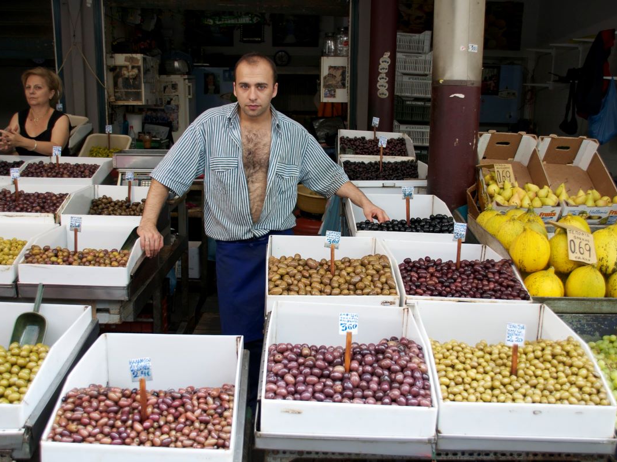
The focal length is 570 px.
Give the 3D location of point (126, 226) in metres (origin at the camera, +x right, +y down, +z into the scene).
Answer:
(-1.15, -0.03, 3.58)

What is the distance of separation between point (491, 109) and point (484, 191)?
703 centimetres

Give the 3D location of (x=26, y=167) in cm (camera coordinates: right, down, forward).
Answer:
(-230, -52, 461)

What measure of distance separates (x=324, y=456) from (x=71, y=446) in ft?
2.55

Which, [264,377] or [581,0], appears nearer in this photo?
[264,377]

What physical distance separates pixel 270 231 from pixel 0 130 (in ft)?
8.77

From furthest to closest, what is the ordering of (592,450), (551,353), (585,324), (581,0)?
(581,0), (585,324), (551,353), (592,450)

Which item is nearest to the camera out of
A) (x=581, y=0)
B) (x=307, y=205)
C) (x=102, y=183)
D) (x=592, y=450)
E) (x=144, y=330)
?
(x=592, y=450)

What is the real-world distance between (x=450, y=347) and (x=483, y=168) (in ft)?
7.67

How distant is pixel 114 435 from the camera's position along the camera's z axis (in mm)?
1782

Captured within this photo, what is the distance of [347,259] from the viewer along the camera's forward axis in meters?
2.93

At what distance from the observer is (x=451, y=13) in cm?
393

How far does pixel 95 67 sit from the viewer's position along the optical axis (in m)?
7.12

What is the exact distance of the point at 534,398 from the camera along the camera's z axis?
1947mm

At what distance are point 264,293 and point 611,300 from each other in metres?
1.76

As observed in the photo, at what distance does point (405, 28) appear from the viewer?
9.65m

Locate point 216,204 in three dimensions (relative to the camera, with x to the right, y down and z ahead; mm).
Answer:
(-504, -143, 3086)

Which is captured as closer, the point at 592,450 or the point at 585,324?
the point at 592,450

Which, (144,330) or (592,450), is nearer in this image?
(592,450)

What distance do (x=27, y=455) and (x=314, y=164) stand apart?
6.86 ft

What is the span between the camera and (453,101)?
13.3ft

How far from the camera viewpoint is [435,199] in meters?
4.13

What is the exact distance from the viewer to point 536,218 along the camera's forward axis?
3.37 meters
